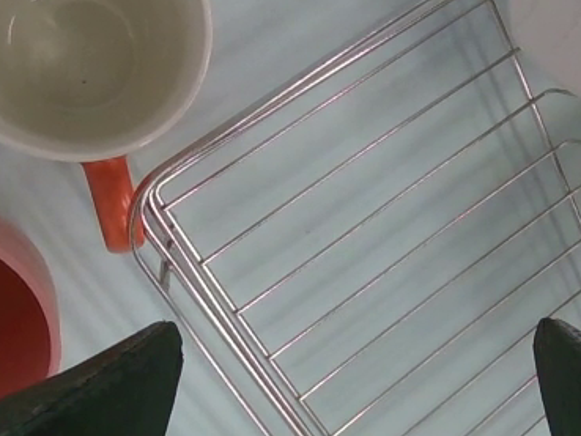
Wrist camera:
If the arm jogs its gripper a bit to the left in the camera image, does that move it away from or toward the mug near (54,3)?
toward
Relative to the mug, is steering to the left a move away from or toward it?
toward
